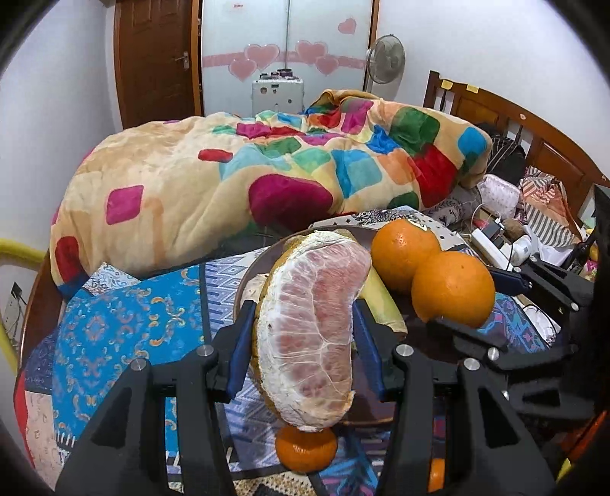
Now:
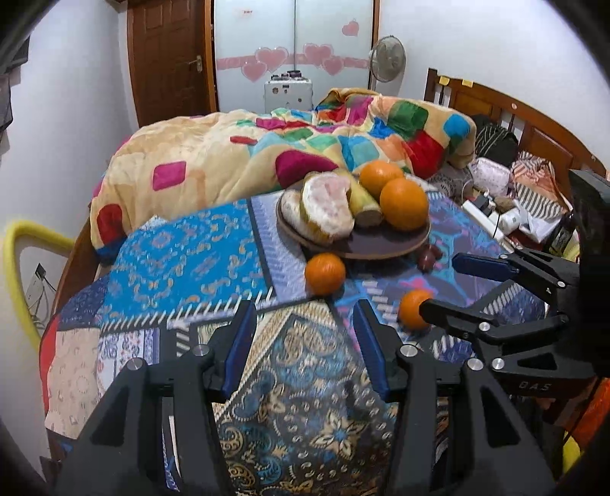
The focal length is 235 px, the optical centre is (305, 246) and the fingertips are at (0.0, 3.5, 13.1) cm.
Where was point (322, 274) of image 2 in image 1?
[299, 456]
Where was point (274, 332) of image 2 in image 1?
out of view
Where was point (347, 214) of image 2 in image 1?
[346, 372]
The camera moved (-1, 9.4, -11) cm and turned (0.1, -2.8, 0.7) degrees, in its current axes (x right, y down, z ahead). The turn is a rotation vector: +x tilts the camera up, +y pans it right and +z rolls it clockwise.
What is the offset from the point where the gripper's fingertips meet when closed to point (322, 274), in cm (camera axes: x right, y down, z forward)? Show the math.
Match in image 1: (299, 456)
Lens distortion: too large to triangulate
Depth ≈ 20.0 cm
Right of the camera = (x − centre x) × depth / focal length = (322 − 305) × 20.0 / 235 = 1.4 cm
Down from the camera = (y − centre y) × depth / focal length = (274 − 246) × 20.0 / 235 = 2.4 cm
Offset = (right, down, depth) − fingertips = (1.4, 2.4, 20.0) − (0.0, 3.5, 13.1) = (1.4, -1.1, 6.9) cm
Is that point where the fingertips would close? no
